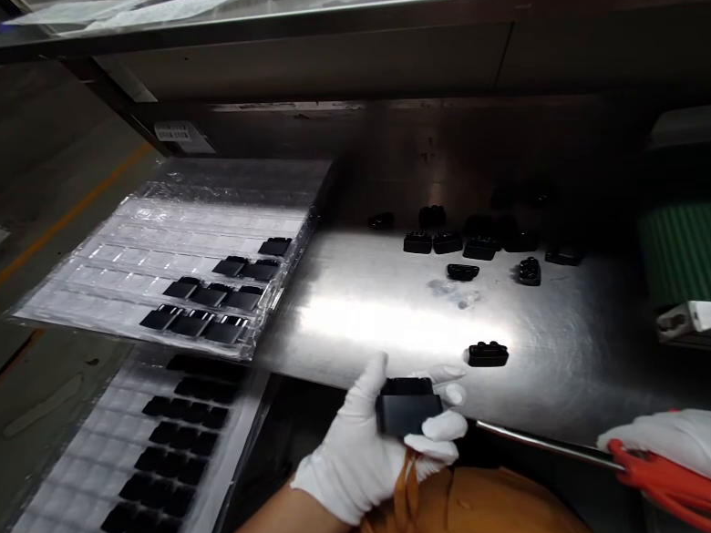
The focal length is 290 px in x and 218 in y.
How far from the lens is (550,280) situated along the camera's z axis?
49.0 centimetres

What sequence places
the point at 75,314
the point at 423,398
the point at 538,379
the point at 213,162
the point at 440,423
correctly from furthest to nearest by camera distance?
the point at 213,162 → the point at 75,314 → the point at 538,379 → the point at 423,398 → the point at 440,423

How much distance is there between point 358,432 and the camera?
22.3cm

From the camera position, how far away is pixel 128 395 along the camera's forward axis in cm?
81.2

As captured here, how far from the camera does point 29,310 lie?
0.534m

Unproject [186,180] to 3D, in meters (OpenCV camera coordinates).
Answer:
(-0.393, -0.265, 0.667)

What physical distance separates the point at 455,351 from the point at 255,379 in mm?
543

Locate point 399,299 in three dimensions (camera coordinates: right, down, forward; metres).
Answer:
(0.075, 0.076, 0.503)

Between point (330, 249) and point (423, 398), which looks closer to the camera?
point (423, 398)

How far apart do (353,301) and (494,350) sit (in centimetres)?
23.7

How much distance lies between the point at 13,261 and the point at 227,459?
2.508 meters

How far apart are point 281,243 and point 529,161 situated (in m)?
0.555

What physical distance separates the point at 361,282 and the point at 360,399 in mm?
322

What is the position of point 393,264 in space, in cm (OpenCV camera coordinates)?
(7.0, -0.5, 54.5)

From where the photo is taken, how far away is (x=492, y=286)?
49.8 centimetres

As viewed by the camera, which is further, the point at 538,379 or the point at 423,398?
the point at 538,379

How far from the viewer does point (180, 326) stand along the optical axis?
0.437 m

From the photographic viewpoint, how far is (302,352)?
0.482 metres

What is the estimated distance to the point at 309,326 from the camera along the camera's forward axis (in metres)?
0.505

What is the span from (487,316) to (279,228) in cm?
40.7

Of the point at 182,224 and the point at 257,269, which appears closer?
the point at 257,269

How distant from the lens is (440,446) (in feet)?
0.676

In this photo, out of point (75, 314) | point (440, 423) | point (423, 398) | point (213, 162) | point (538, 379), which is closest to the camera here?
point (440, 423)
